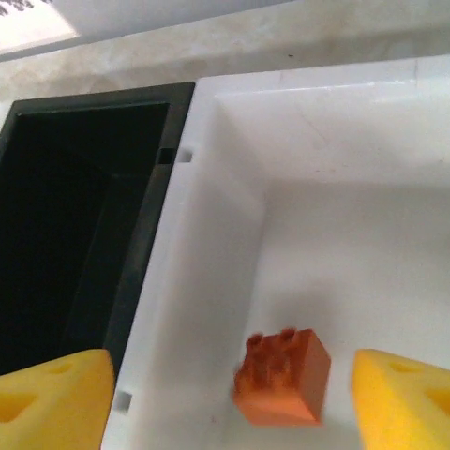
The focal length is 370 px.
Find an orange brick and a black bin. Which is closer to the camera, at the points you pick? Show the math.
Orange brick: at (281, 378), depth ≈ 13.3 cm
Black bin: at (52, 244), depth ≈ 22.1 cm
Depths: 13.3 < 22.1
Answer: orange brick
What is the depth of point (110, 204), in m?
0.253
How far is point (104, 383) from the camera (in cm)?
9.0
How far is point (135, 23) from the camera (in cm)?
31.2
